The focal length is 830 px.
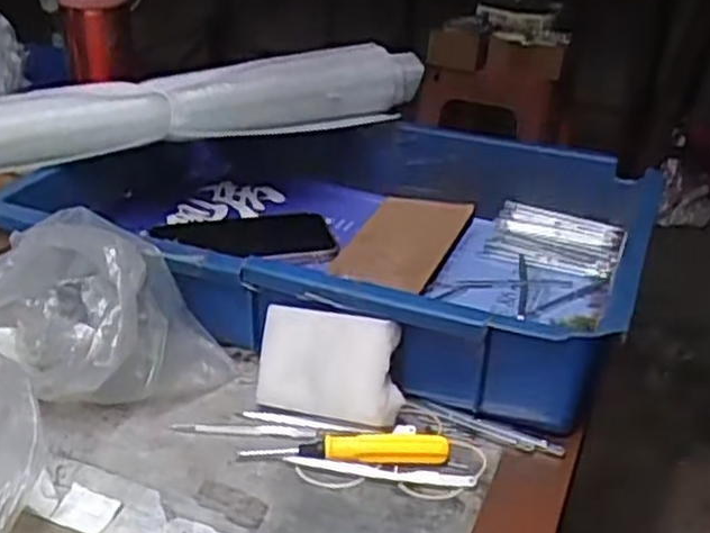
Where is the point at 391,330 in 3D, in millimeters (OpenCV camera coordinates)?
(21, 36, 475)

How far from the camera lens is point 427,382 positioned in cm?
50.0

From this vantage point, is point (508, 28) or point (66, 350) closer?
point (66, 350)

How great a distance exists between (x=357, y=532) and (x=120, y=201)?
384 millimetres

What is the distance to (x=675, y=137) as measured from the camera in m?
1.908

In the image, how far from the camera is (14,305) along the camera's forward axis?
493 millimetres

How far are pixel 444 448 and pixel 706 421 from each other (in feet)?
3.643

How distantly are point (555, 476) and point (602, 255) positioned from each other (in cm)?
25.3

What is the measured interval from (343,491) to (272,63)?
14.38 inches

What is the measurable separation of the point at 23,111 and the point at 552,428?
1.354ft

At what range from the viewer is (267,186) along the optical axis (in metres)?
0.745

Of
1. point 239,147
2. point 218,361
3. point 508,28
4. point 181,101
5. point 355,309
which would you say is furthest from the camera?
point 508,28

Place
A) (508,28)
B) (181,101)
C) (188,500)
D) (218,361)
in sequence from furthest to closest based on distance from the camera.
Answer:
(508,28) → (181,101) → (218,361) → (188,500)

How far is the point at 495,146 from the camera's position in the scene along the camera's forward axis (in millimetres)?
680

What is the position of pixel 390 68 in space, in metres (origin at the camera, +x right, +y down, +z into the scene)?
(0.029, -0.163, 0.694)

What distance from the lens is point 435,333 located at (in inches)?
18.48

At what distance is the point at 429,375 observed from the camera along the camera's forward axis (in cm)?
49.5

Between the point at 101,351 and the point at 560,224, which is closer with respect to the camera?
the point at 101,351

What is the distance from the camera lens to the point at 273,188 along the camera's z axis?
74.2cm

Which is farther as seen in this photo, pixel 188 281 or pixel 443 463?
pixel 188 281

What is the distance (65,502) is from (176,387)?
0.101 m

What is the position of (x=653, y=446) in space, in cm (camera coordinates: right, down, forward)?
(47.5, 28.8, 134.8)

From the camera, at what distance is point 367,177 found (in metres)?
0.725
